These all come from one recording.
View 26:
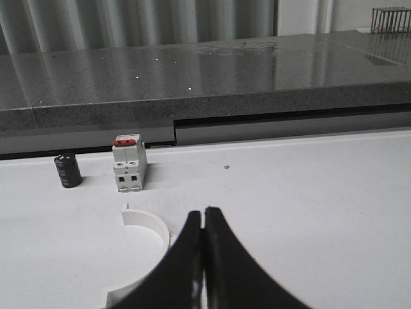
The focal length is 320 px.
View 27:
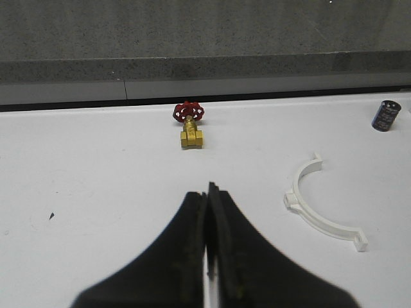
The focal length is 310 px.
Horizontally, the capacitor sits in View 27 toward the right.
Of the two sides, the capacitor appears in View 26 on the left.
